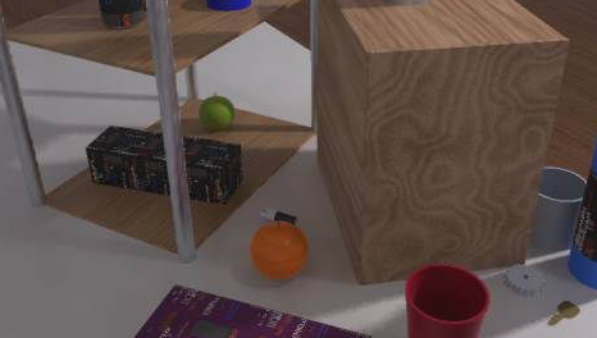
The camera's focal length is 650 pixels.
Query: Camera distance of the mug at <557, 214>?
A: 817 millimeters
B: 459 millimeters
C: 1453 millimeters
Result: A
Query: Tell me how far it is between the surface at <570, 306> and the mug at <557, 214>.
A: 255 millimeters
B: 118 millimeters
Result: B
Query: Can you see whether the surface at <463, 270> or the surface at <570, 306> is farther from the camera?
A: the surface at <570, 306>
B: the surface at <463, 270>
Result: A
Query: Which is further into the scene, the surface at <208, 164> or the surface at <413, 186>?
A: the surface at <413, 186>
B: the surface at <208, 164>
Result: B
